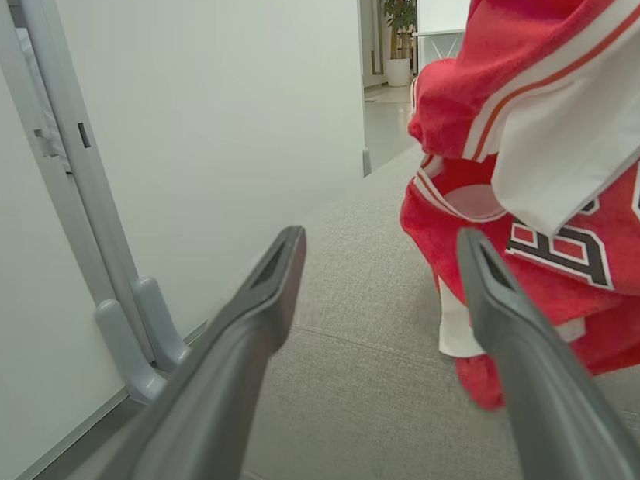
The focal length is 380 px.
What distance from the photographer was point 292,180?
101.6cm

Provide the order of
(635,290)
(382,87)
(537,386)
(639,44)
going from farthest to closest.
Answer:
(382,87), (635,290), (639,44), (537,386)

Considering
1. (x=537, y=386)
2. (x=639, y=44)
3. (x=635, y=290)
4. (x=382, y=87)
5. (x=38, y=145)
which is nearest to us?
(x=537, y=386)

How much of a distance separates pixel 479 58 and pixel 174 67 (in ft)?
2.082

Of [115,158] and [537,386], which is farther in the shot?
[115,158]

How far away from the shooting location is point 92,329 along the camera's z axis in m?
0.623

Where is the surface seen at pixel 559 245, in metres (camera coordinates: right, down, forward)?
(0.128, 0.003, 0.189)

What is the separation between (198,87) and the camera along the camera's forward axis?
2.356ft

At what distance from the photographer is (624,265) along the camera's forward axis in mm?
167

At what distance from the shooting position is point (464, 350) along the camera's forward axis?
0.291 m

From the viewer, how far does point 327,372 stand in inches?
13.74

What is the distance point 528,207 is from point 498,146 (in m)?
0.037

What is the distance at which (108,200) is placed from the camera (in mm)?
617

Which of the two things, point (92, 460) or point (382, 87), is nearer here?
point (92, 460)

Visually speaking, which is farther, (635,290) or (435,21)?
(435,21)

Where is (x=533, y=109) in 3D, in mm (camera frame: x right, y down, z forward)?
(98, -60, 161)

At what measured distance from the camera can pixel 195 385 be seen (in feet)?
0.221

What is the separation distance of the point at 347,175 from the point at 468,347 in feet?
3.417

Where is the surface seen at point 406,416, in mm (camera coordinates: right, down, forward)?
(70, 144, 309)

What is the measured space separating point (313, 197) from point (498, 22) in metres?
0.964

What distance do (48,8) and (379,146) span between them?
238.6cm

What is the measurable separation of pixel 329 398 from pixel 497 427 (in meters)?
0.143

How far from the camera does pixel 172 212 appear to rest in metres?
0.715
